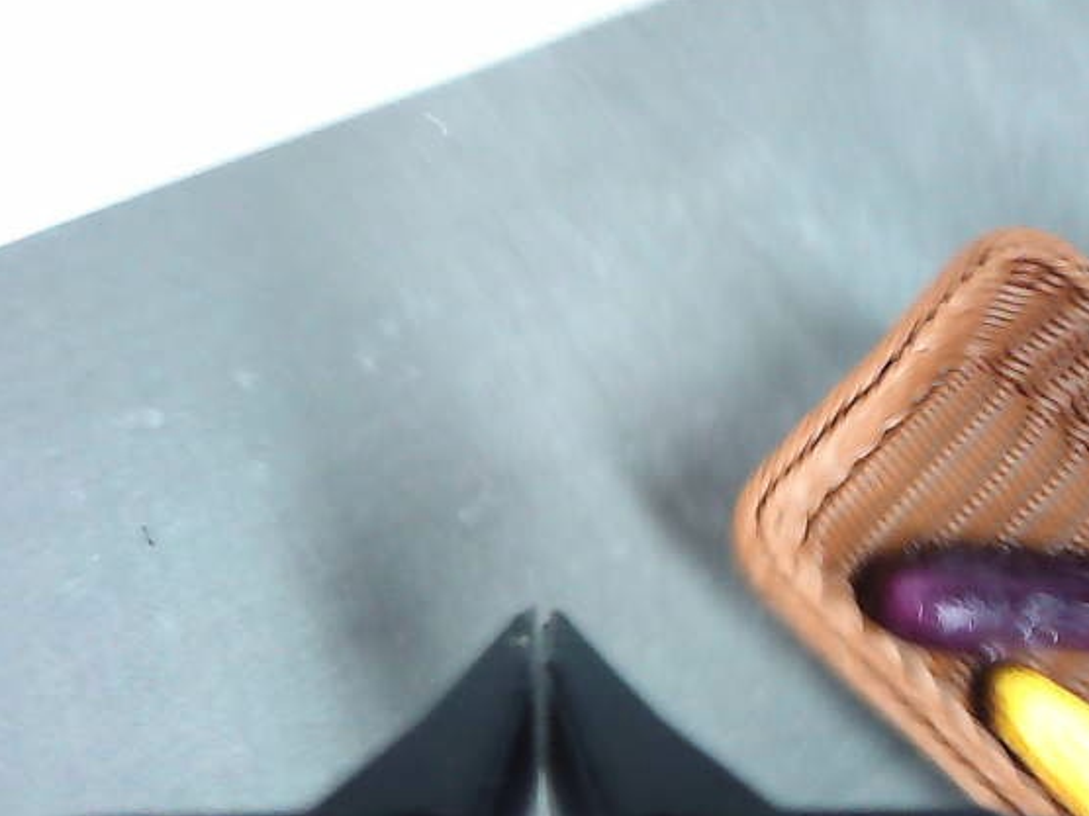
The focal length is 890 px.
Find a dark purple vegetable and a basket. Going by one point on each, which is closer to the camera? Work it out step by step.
Dark purple vegetable: at (945, 597), depth ≈ 44.0 cm
Basket: at (992, 421), depth ≈ 48.9 cm
Depths: 44.0 < 48.9
Closer to the camera: dark purple vegetable
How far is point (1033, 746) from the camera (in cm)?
40.7
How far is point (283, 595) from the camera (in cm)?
52.7
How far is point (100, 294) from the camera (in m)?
0.627
